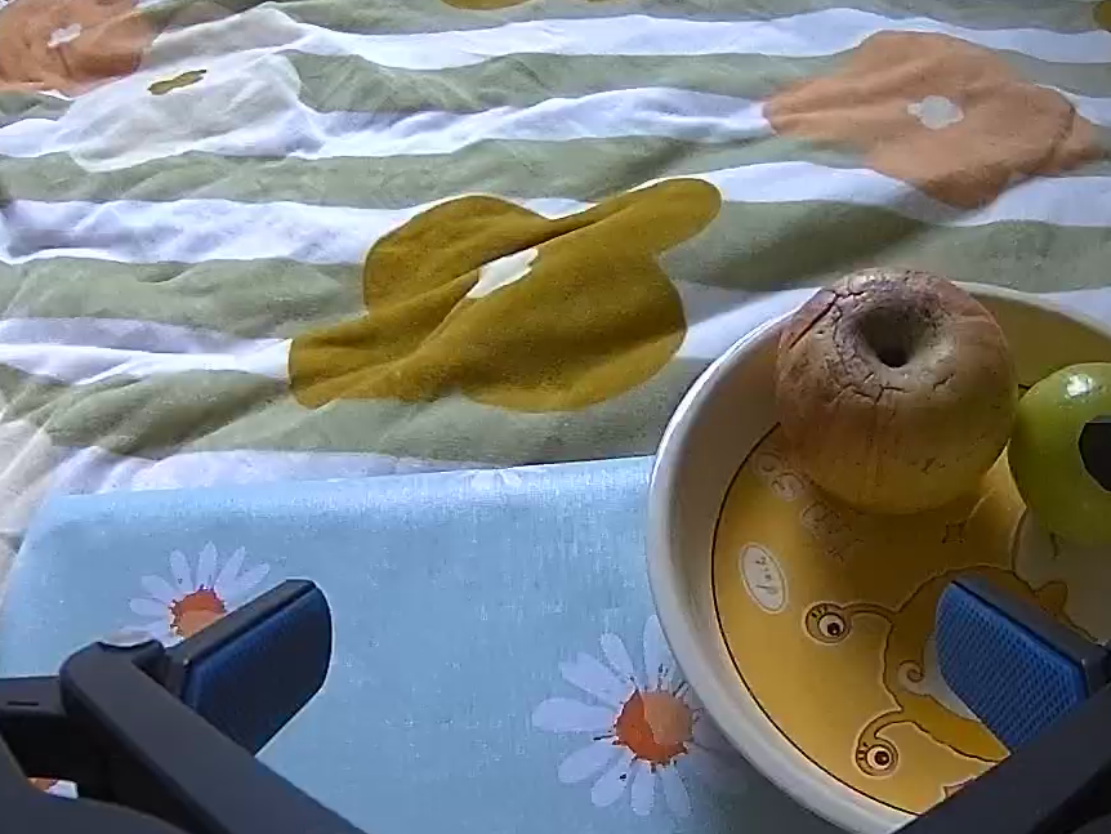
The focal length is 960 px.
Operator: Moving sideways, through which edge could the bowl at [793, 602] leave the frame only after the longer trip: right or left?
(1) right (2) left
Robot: 2
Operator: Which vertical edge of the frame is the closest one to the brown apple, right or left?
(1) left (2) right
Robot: 2
